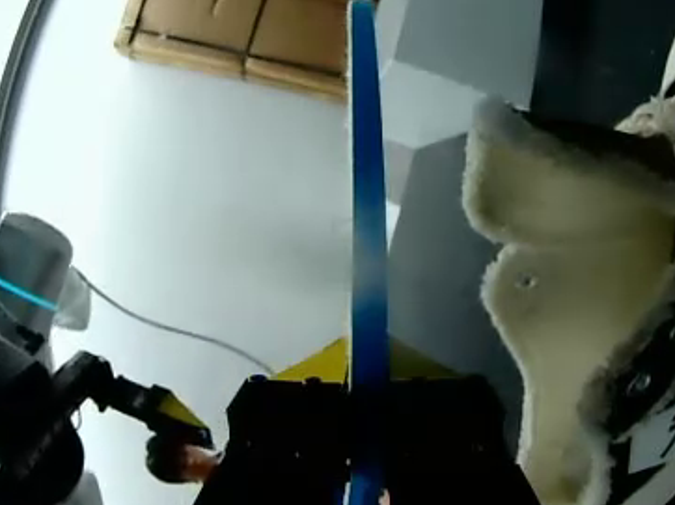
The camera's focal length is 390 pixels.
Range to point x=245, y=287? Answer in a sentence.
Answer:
In this image, the depth of point x=245, y=287 is roughly 5.1 ft.
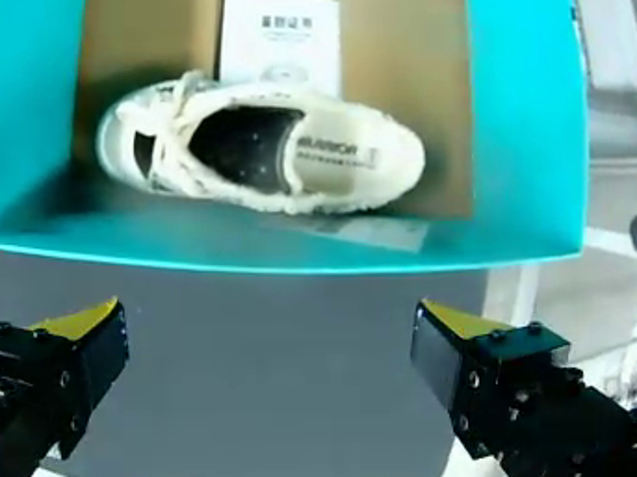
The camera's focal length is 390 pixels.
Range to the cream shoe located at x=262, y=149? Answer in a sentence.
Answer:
In this image, the depth of the cream shoe located at x=262, y=149 is roughly 0.8 ft.
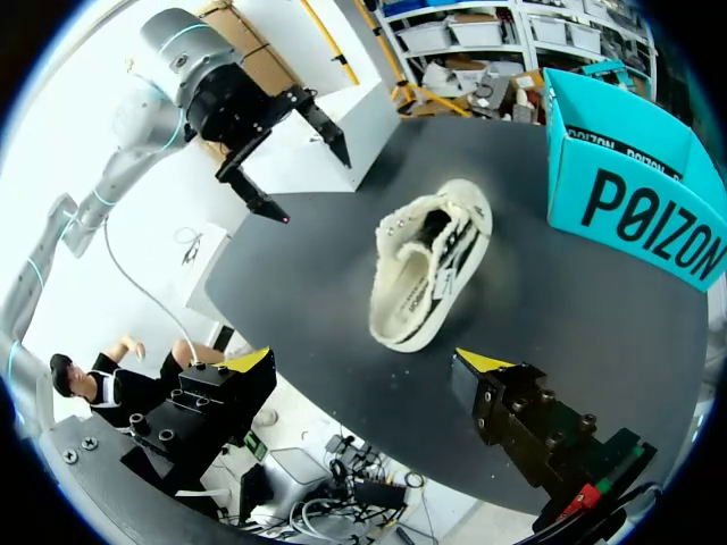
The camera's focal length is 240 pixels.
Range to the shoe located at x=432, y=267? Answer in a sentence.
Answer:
In this image, the depth of the shoe located at x=432, y=267 is roughly 0.8 ft.
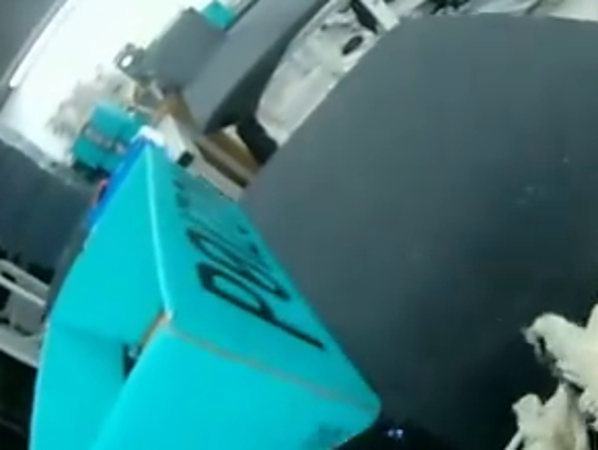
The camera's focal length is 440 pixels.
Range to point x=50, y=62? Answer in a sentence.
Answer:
In this image, the depth of point x=50, y=62 is roughly 13.7 ft.
